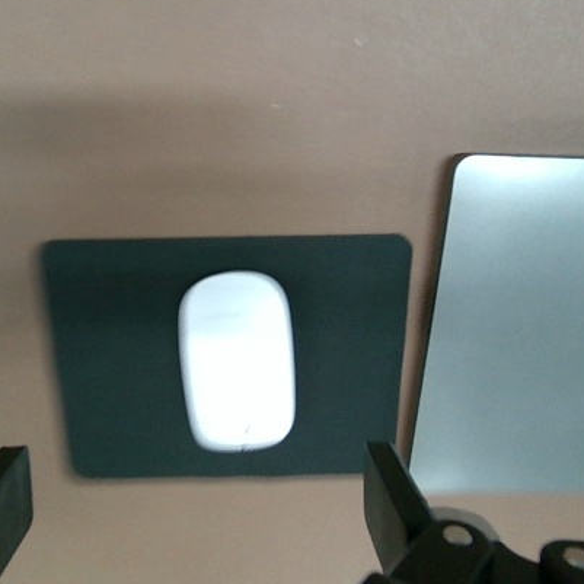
Input: how wide is the mouse, more than 4 cm?
Output: Yes
